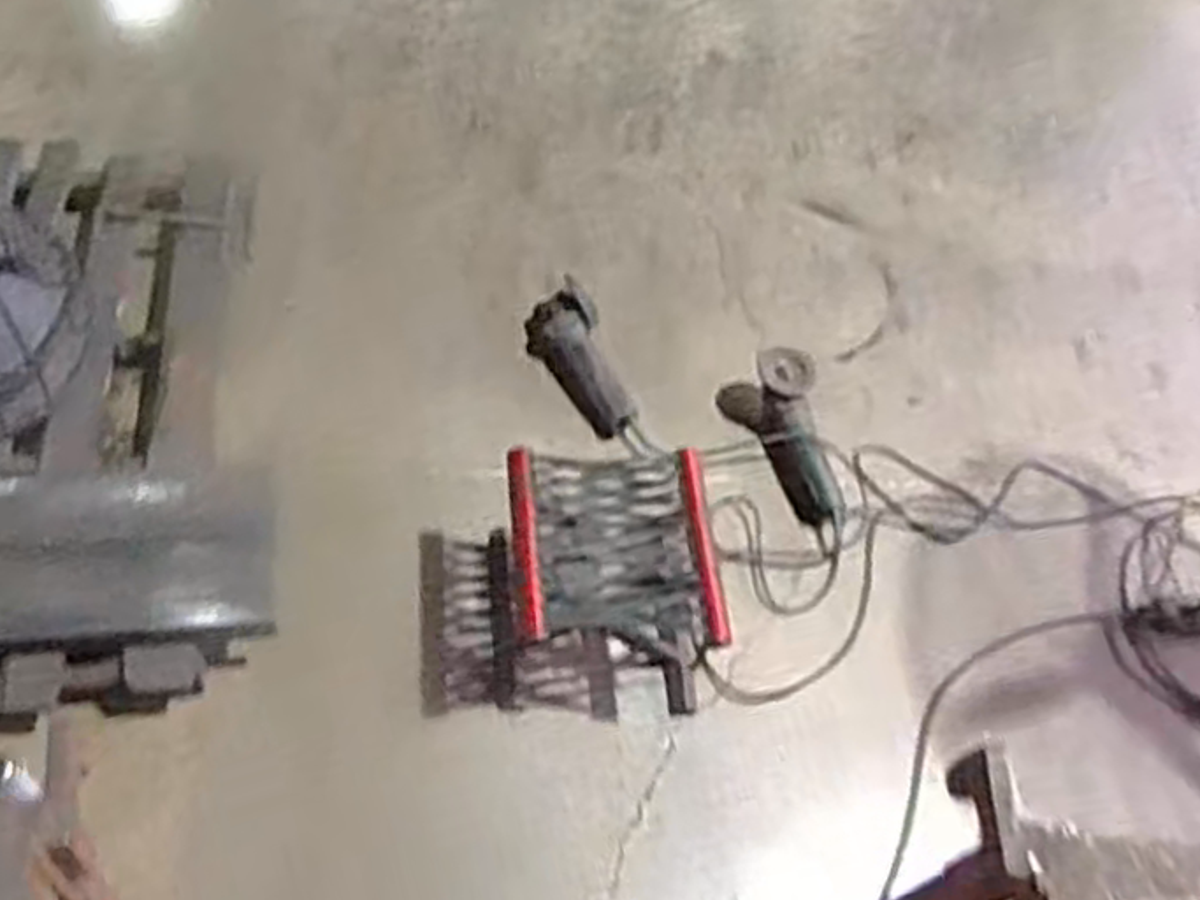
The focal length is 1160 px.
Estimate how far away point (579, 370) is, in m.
1.89
